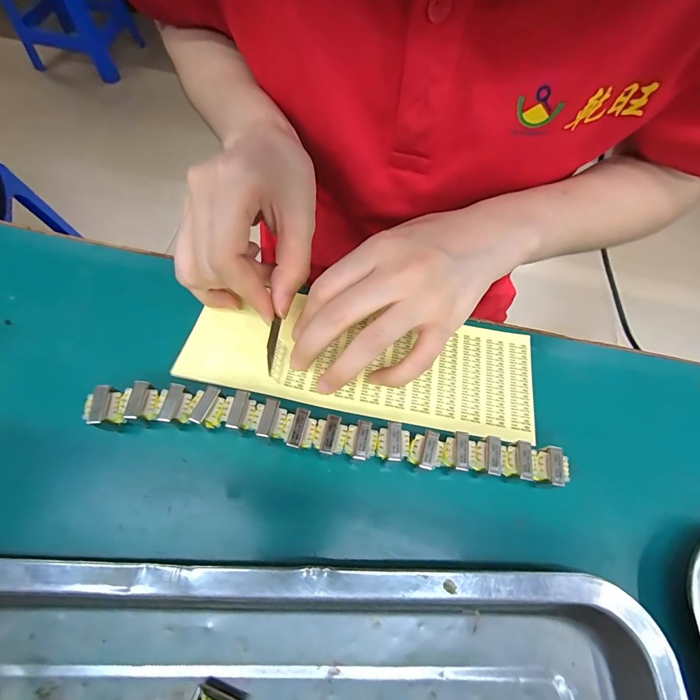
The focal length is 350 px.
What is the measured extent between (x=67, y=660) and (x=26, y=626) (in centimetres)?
2.3

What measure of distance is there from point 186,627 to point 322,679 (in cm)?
6.5

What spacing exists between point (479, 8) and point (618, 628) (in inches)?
11.66

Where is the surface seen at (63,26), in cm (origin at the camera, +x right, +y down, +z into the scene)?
(-118.5, -133.4, 152.3)

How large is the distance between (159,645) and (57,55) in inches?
85.81

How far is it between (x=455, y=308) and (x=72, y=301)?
241mm

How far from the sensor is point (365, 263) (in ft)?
0.630

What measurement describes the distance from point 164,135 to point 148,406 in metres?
1.939

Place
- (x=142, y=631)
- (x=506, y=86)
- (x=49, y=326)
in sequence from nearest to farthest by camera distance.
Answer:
(x=142, y=631) < (x=506, y=86) < (x=49, y=326)

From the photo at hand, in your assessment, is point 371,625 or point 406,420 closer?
point 371,625

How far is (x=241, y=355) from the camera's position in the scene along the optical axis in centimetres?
21.8

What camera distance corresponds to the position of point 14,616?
0.151 meters

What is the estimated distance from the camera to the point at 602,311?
121.7 cm

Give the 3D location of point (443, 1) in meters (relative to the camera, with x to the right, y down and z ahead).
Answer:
(0.044, -0.165, 0.173)

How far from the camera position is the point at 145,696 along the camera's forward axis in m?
0.144

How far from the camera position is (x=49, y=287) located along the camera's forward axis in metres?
0.231

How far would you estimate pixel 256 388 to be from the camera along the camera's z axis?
0.679 feet

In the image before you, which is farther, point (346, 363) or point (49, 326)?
point (49, 326)

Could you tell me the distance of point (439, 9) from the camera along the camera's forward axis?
17.5cm

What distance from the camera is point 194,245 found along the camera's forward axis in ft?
0.626

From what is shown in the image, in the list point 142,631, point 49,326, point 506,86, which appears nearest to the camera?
point 142,631

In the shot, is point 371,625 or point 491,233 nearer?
point 371,625

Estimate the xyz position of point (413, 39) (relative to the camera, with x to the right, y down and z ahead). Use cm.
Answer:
(3.3, -15.8, 18.5)
